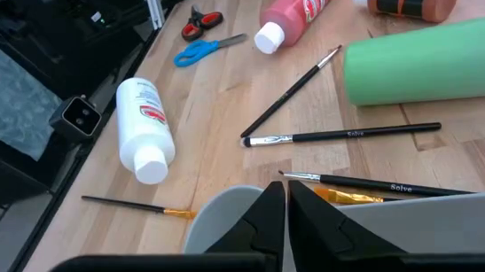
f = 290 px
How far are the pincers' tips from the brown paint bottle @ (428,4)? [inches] 9.8 in.
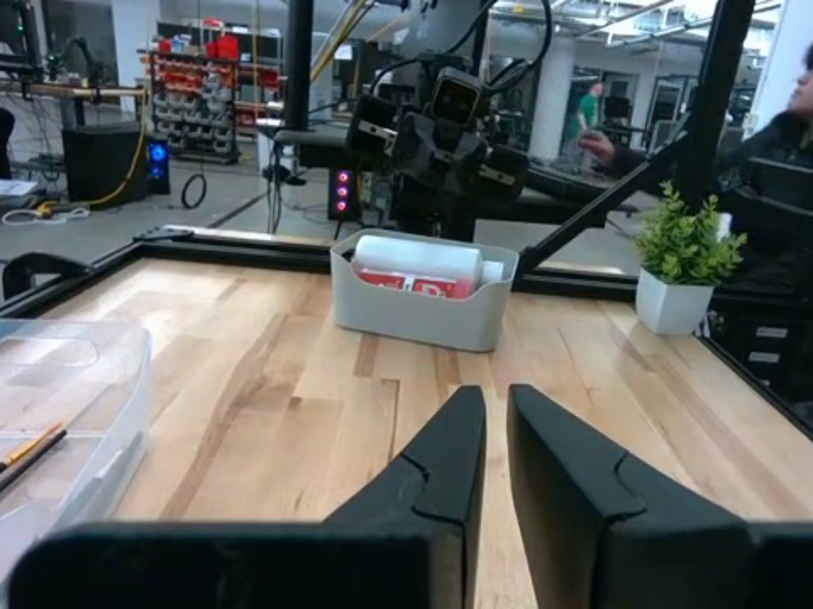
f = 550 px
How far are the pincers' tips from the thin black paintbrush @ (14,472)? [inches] 13.7 in.
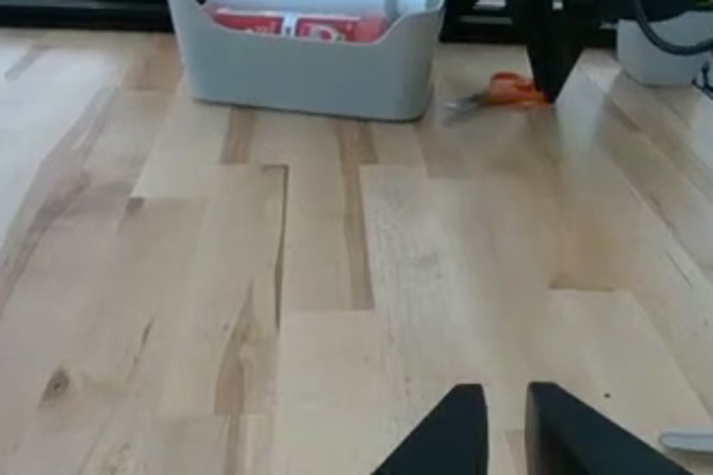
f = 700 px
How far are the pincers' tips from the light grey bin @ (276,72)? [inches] 17.7 in.
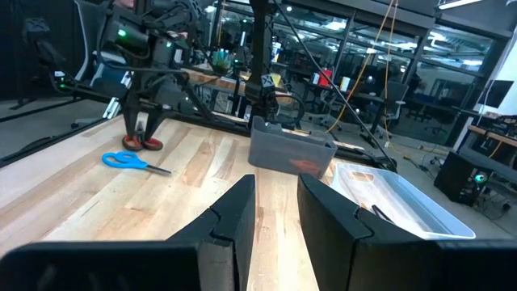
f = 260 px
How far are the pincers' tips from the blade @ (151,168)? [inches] 16.3 in.
